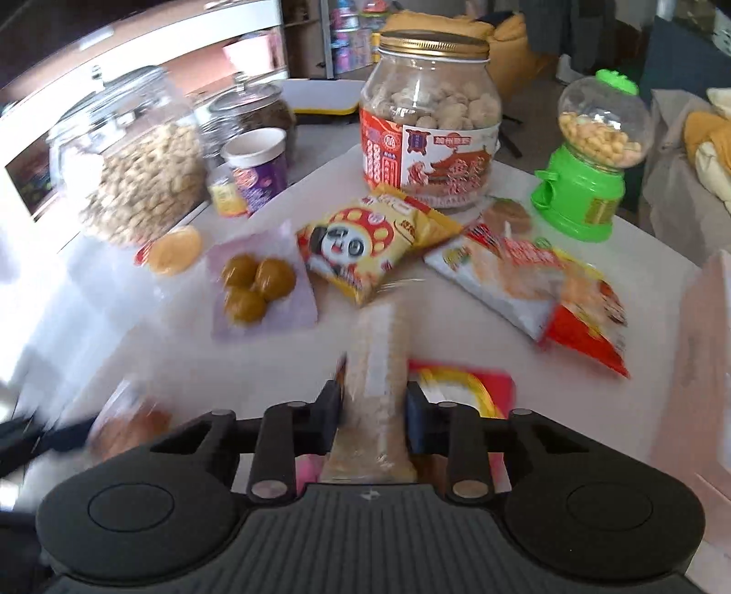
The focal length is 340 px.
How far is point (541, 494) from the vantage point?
50mm

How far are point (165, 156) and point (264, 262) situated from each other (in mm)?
455

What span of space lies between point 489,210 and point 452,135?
64 mm

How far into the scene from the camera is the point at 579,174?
0.743 ft

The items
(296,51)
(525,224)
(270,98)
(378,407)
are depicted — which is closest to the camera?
(378,407)

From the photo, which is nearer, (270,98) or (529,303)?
(529,303)

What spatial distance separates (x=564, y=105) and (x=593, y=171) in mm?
59

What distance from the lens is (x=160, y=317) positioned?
214 mm

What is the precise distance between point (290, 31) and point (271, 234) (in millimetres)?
2372

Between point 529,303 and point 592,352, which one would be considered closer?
point 592,352

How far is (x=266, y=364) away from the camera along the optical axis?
0.193 m

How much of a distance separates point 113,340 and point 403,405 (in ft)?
1.362

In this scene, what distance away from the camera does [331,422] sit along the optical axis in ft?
0.333

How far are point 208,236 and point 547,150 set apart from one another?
1.685m

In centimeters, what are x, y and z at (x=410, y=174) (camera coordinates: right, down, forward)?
(3.0, -10.3, 24.5)

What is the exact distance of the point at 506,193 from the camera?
0.292 m

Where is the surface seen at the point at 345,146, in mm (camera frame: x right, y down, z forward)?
(-49, -307, 592)

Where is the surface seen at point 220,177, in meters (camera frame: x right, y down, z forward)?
(-0.217, -0.190, 0.434)

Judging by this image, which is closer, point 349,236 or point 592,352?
point 592,352

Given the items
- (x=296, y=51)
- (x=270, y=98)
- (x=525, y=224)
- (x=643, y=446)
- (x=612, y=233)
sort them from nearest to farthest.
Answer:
1. (x=643, y=446)
2. (x=525, y=224)
3. (x=612, y=233)
4. (x=270, y=98)
5. (x=296, y=51)

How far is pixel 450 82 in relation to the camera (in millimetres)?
199

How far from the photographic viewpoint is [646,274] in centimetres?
22.9

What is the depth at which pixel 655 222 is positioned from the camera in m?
0.754
